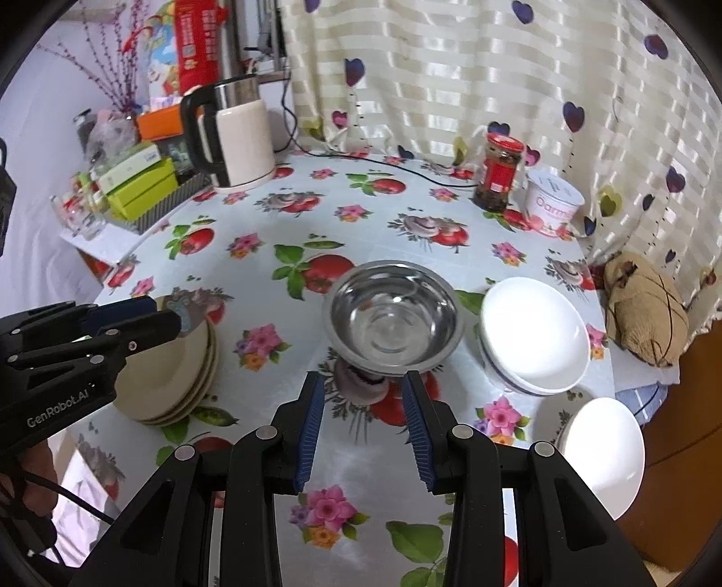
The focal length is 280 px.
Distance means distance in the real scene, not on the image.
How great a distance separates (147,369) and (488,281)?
417mm

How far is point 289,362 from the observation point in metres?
0.257

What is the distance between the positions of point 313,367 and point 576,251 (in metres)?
0.457

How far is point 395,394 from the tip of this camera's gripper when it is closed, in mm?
118

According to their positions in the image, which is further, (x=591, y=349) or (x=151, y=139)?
(x=151, y=139)

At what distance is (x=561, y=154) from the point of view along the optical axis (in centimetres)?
39.2

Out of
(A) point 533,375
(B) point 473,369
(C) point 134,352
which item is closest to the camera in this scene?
(C) point 134,352

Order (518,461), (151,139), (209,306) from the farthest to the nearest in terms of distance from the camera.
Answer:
(151,139), (209,306), (518,461)

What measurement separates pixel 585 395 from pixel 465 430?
0.852 feet

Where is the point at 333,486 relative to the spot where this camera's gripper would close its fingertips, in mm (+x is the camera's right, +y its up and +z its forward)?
(-22, -105, 57)

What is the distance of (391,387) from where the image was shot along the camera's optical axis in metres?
0.240

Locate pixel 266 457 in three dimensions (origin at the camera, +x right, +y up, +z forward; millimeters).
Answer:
(-26, -43, 68)

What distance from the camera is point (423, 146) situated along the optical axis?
517 mm

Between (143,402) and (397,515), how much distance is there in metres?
0.249

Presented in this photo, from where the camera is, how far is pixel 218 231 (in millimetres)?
399

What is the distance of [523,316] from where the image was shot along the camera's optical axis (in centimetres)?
22.5

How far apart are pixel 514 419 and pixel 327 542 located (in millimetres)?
193

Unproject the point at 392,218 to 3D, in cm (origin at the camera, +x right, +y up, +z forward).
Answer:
(4.9, 13.3, 40.3)

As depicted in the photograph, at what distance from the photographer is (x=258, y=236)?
1.252ft

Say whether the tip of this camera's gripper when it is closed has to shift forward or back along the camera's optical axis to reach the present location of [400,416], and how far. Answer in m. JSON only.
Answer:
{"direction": "forward", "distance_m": 0.095}

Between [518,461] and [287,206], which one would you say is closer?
[518,461]

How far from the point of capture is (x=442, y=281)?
0.873ft

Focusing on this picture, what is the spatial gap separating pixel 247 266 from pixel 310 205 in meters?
0.159

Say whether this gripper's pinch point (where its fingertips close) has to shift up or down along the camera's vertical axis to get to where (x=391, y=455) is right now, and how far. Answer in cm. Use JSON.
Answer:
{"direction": "down", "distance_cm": 8.4}

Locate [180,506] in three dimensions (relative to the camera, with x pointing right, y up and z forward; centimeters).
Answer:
(-4.3, -4.7, 4.3)

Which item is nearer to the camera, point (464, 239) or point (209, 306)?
point (209, 306)

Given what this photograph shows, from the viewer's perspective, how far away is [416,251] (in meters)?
0.355
